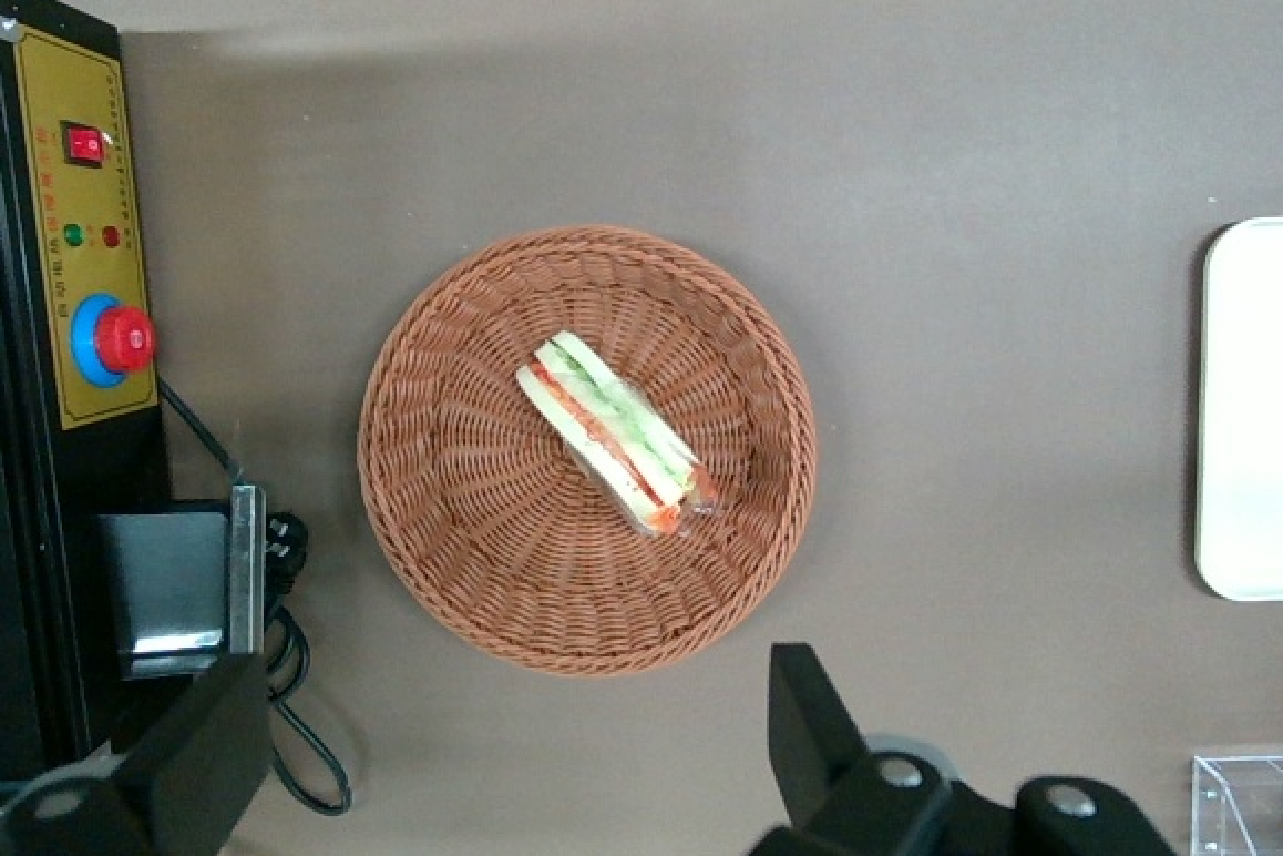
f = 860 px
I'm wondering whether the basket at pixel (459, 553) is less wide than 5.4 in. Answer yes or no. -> no
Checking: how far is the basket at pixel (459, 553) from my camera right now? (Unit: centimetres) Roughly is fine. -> 59 cm
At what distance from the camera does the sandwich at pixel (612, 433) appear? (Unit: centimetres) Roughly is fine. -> 50 cm
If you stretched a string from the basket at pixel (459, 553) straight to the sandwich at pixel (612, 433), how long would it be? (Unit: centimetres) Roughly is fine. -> 17 cm
